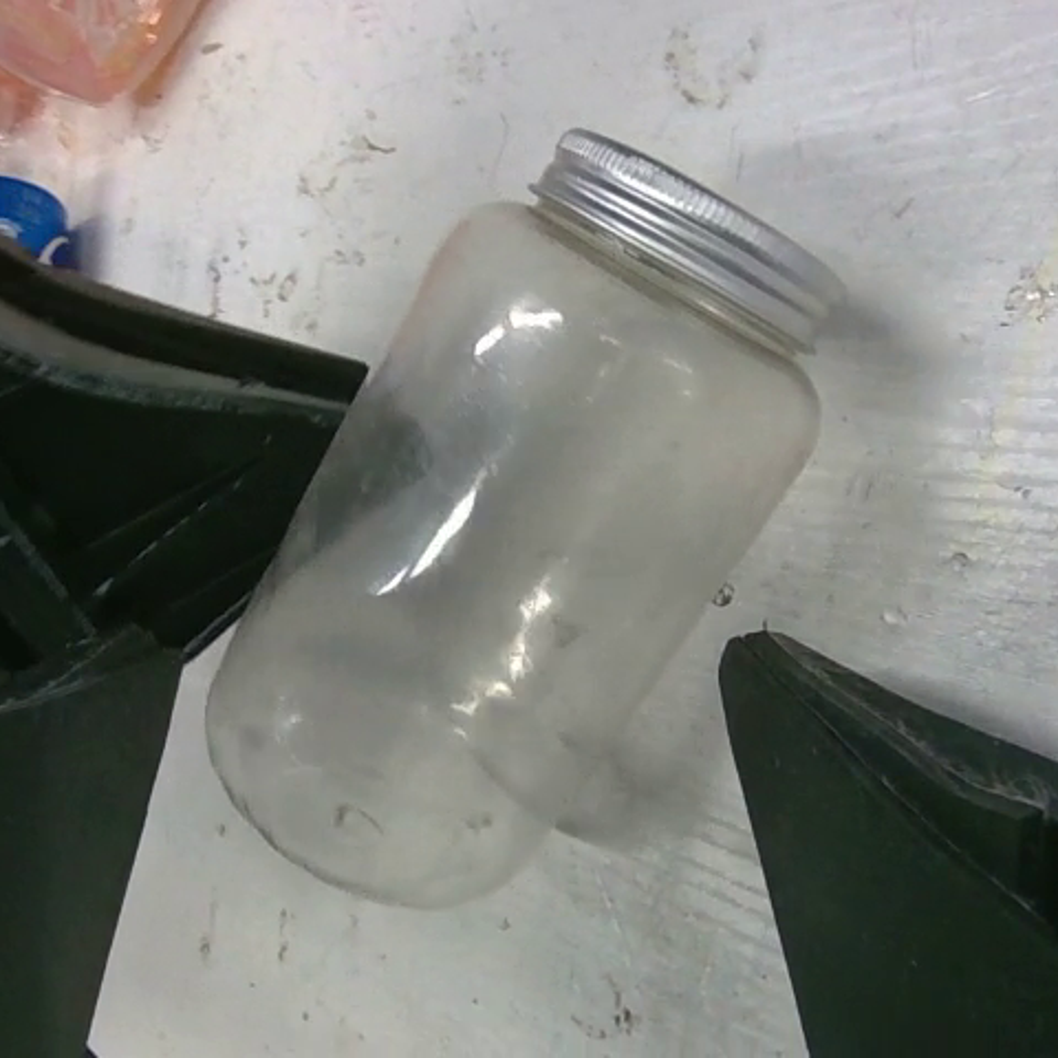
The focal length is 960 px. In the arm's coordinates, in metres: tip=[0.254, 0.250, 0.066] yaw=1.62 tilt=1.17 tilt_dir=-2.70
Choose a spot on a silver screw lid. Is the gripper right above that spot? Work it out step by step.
Silver screw lid: pixel (675, 225)
Spot straight below the gripper: (445, 644)
Offset right in the image ≈ 0.040 m
Offset up in the image ≈ 0.058 m
Image right, in the arm's axes = (cos(yaw), sin(yaw)) = (cos(1.62), sin(1.62)) = (-0.049, 0.999)
Image up, in the arm's axes = (-sin(yaw), cos(yaw)) = (-0.999, -0.049)
Move = offset right × image right + offset up × image up = 0.040 × (-0.049, 0.999) + 0.058 × (-0.999, -0.049) = (-0.060, 0.037) m
Target = tip + move = (0.254, 0.250) + (-0.060, 0.037) = (0.194, 0.287) m
Distance to move = √((-0.060)² + 0.037²) = 0.070 m
Lined up (within 0.02 m)? 0.070 ≥ 0.02, so no
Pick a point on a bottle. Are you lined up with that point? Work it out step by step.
Bottle: pixel (565, 461)
Spot straight below the gripper: (445, 644)
Offset right in the image ≈ 0.021 m
Offset up in the image ≈ 0.026 m
Image right, in the arm's axes = (cos(yaw), sin(yaw)) = (cos(1.62), sin(1.62)) = (-0.049, 0.999)
Image up, in the arm's axes = (-sin(yaw), cos(yaw)) = (-0.999, -0.049)
Move = offset right × image right + offset up × image up = 0.021 × (-0.049, 0.999) + 0.026 × (-0.999, -0.049) = (-0.027, 0.020) m
Target = tip + move = (0.254, 0.250) + (-0.027, 0.020) = (0.227, 0.270) m
Distance to move = √((-0.027)² + 0.020²) = 0.034 m
Lined up (within 0.02 m)? 0.034 ≥ 0.02, so no
